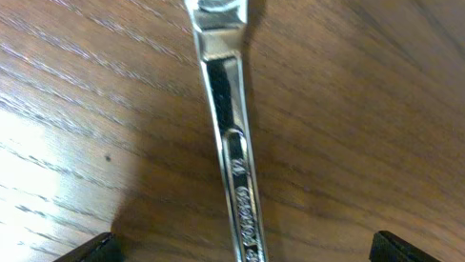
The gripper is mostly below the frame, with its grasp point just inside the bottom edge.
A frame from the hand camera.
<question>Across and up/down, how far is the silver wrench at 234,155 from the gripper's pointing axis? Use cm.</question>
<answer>0.2 left, then 2.9 up</answer>
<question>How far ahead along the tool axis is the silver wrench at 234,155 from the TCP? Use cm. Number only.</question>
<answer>1.3</answer>
